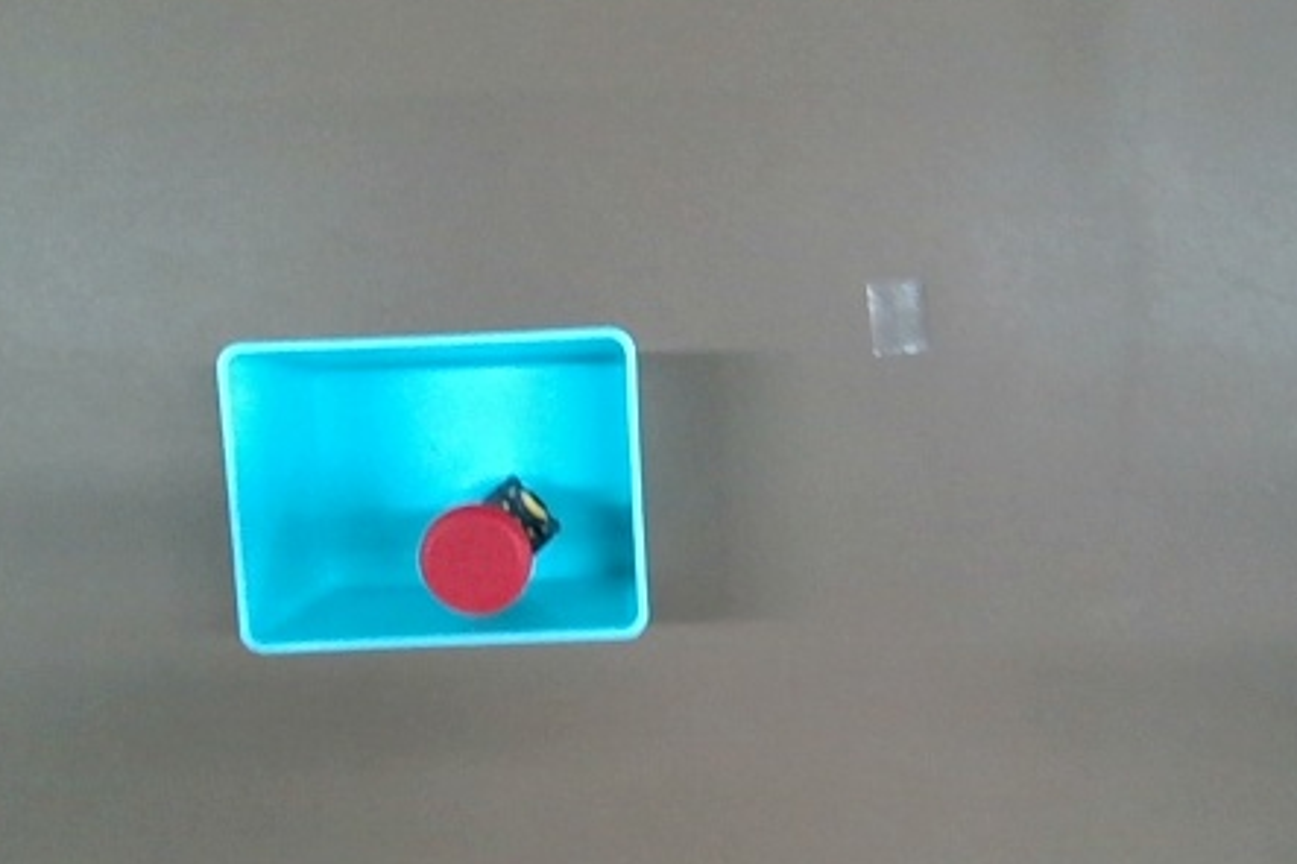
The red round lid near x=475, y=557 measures 37 mm across.
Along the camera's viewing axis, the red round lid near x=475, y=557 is 387 mm out.
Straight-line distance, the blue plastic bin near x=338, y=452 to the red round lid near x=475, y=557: 108 mm.
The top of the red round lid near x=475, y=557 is 78 mm above the floor.
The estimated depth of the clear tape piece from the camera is 459 mm.
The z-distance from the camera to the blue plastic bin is 459 mm.
